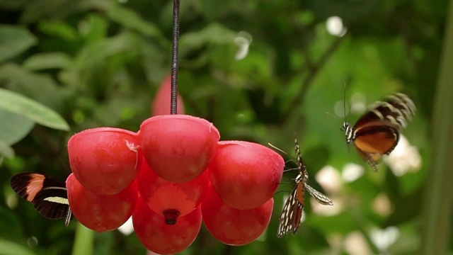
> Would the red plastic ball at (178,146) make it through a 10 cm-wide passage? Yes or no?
Yes.
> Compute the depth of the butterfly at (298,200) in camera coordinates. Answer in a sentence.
Seen from the camera, the butterfly at (298,200) lies at a depth of 70.1 cm.
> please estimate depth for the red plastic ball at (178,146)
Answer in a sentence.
The camera is separated from the red plastic ball at (178,146) by 63.8 cm.
